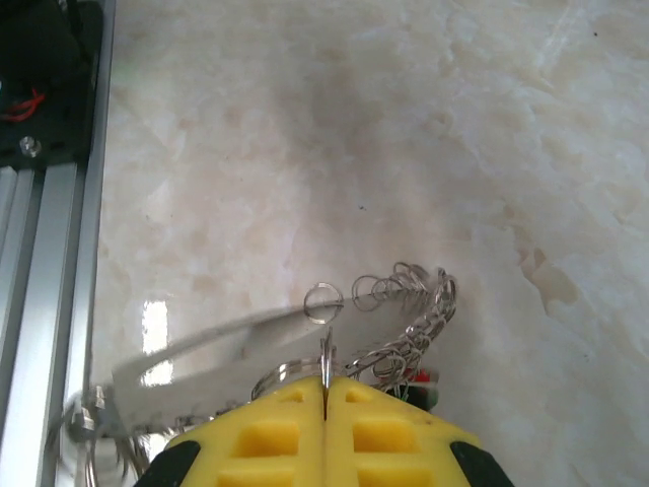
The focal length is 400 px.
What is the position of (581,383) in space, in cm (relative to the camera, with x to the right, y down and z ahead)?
(14.2, 7.5, 21.9)

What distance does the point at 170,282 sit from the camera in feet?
0.808

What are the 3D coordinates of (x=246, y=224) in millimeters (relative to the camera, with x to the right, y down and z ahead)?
(-52, -15, 267)

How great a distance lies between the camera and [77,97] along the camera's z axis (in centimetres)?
31.1

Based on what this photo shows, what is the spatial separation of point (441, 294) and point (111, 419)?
0.648 feet

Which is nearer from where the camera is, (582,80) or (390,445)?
(390,445)

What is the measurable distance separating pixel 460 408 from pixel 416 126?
0.208 meters

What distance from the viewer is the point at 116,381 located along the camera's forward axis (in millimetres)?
217

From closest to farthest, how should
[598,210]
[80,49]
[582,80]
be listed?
[598,210] < [80,49] < [582,80]

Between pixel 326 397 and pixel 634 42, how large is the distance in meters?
0.465

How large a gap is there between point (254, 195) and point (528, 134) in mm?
218

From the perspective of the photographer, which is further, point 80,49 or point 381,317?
point 80,49

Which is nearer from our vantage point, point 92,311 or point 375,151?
point 92,311

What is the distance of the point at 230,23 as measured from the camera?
37.7 centimetres

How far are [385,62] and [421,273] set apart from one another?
0.677 ft

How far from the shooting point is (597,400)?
0.215 metres

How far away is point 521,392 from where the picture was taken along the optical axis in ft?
0.710

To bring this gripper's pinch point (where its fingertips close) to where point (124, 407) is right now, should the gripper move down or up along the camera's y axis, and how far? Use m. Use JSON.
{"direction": "down", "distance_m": 0.050}

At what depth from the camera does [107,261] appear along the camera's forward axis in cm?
25.3

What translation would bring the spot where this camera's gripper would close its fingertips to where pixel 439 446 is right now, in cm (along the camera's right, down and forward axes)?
(1.7, -0.4, -3.2)

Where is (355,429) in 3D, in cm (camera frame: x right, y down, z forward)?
(0.5, 3.2, 6.9)

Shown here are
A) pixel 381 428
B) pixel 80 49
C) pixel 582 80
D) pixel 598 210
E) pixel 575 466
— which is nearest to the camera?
pixel 381 428

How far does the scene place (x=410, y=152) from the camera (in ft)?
0.984

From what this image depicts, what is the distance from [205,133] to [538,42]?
316 mm

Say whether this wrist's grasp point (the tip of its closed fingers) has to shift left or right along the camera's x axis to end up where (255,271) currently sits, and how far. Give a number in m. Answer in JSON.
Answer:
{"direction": "left", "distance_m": 0.044}

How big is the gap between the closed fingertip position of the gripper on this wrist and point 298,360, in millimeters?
130

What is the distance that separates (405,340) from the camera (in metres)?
0.230
